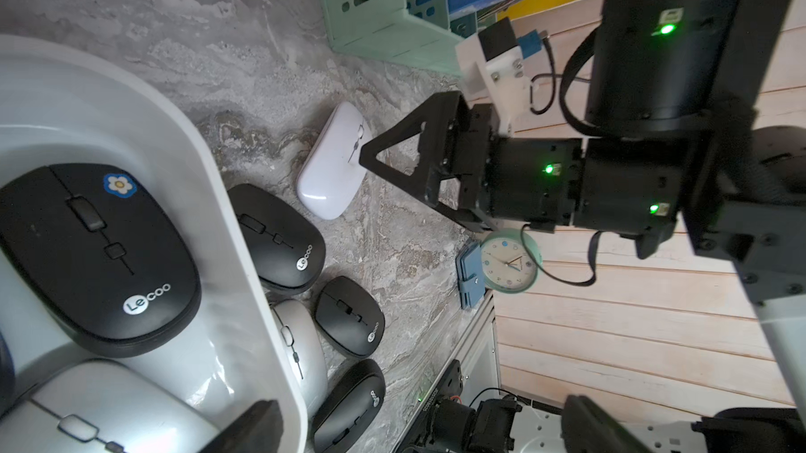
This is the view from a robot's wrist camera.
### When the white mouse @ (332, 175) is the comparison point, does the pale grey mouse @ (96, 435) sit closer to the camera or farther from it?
Closer.

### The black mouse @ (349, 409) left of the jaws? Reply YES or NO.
YES.

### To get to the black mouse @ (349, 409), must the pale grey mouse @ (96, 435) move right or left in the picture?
Right.

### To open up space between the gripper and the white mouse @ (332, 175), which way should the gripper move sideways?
Right.

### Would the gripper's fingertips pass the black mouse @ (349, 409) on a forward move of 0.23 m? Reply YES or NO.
YES.

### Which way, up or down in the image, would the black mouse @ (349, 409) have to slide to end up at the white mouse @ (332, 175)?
Up.

